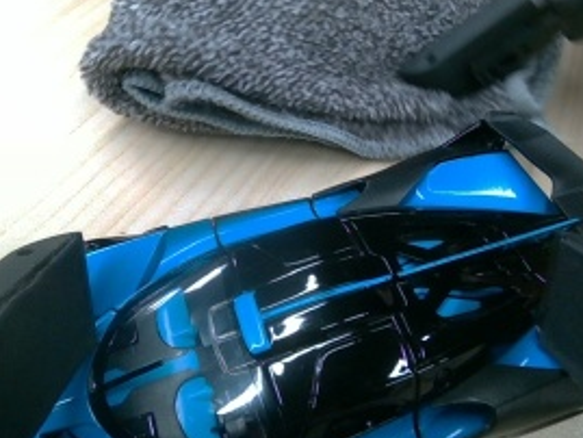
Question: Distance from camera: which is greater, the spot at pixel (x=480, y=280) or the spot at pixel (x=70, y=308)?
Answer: spot at pixel (x=480, y=280)

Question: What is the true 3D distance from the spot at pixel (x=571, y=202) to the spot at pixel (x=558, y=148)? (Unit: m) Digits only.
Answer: 0.014

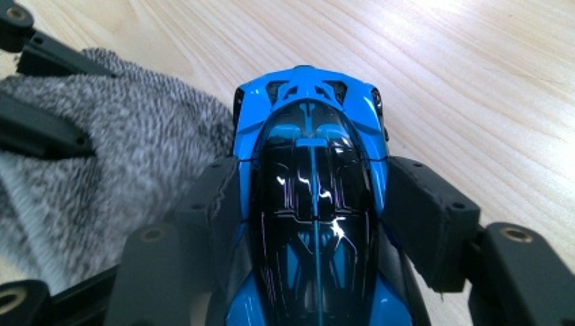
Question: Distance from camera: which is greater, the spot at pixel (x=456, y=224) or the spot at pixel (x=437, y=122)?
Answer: spot at pixel (x=437, y=122)

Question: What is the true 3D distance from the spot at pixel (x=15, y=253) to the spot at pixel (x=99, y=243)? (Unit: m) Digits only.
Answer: 0.034

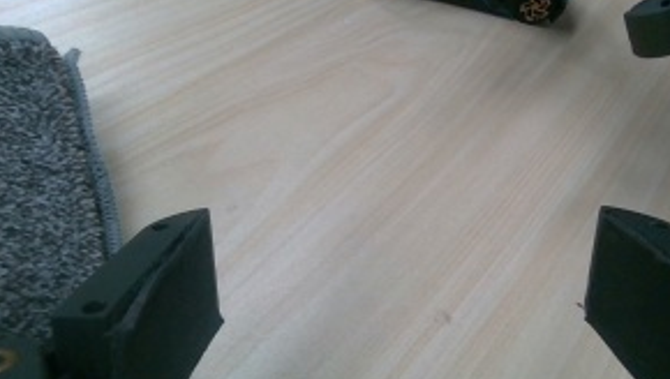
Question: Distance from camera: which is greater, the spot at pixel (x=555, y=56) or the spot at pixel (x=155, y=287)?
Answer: spot at pixel (x=555, y=56)

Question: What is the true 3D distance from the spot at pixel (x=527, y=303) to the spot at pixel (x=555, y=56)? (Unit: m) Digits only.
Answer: 0.163

